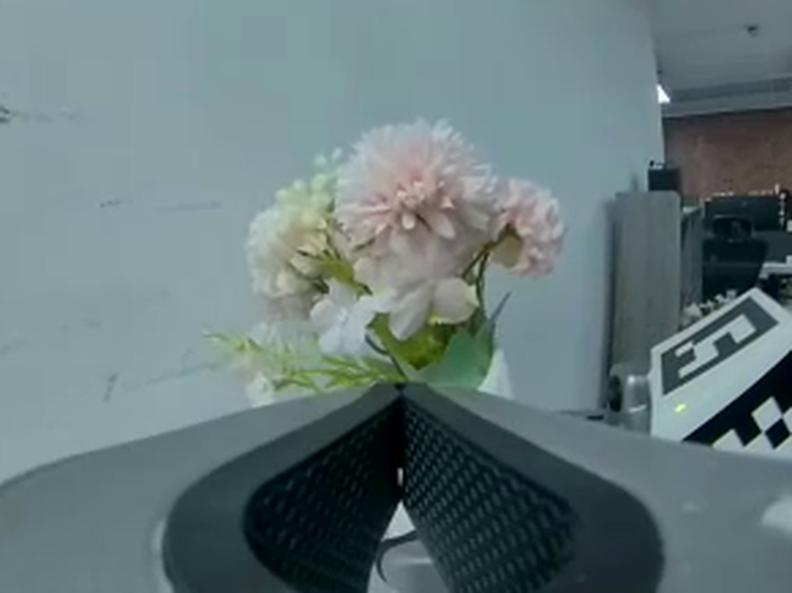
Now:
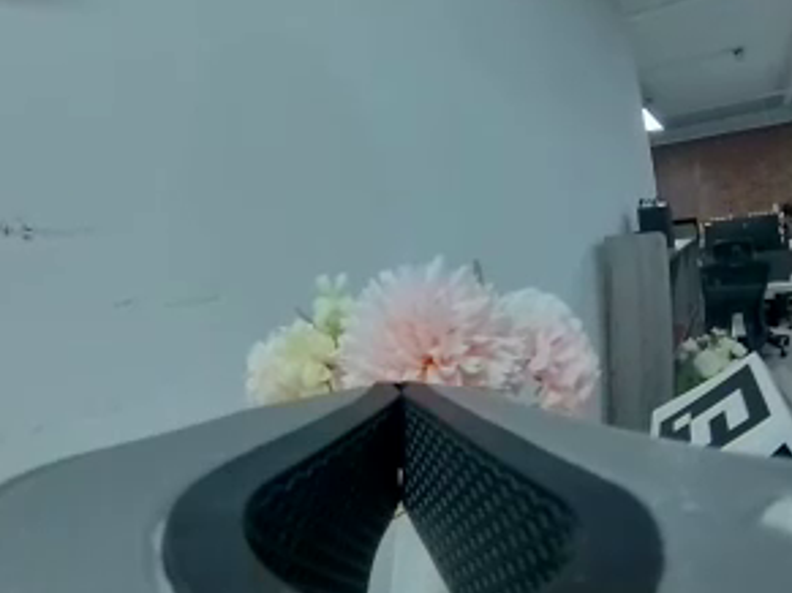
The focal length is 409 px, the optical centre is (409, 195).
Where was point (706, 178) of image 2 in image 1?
[708, 154]
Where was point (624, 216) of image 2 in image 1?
[634, 176]
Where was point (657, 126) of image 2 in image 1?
[666, 98]
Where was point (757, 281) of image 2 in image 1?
[754, 260]
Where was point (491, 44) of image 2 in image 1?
out of view
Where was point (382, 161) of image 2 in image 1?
[401, 83]
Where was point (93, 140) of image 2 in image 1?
[88, 23]
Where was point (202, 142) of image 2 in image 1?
[210, 37]
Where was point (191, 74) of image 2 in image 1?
out of view
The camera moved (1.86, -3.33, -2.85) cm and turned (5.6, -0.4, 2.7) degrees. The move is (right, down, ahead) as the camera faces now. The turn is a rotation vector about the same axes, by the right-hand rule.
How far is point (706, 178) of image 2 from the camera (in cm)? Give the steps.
In image 1: (708, 154)
Lens distortion: too large to triangulate
Depth by eye ≈ 336.2 cm
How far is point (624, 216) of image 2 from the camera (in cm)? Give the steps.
In image 1: (634, 176)
Lens distortion: too large to triangulate
Depth by eye ≈ 109.1 cm
